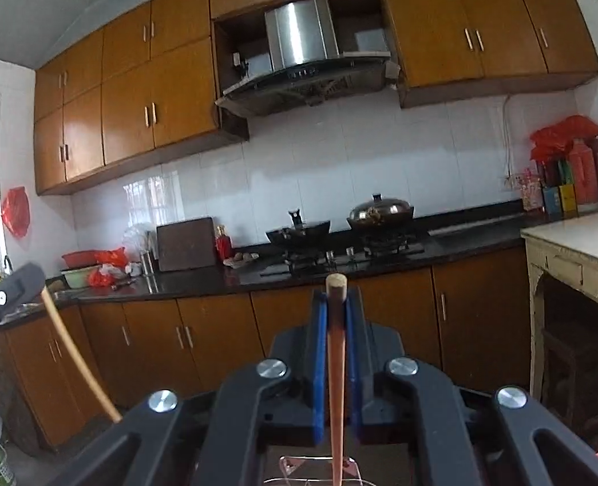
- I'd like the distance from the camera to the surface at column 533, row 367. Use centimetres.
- around 117 centimeters
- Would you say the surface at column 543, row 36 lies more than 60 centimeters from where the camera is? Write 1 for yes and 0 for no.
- 1
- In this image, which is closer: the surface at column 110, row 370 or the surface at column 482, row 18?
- the surface at column 482, row 18
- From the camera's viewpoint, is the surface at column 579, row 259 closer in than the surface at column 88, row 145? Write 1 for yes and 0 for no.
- 1
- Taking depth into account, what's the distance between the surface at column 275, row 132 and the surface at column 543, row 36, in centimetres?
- around 157 centimeters
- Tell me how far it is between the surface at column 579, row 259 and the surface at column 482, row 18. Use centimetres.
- around 126 centimeters
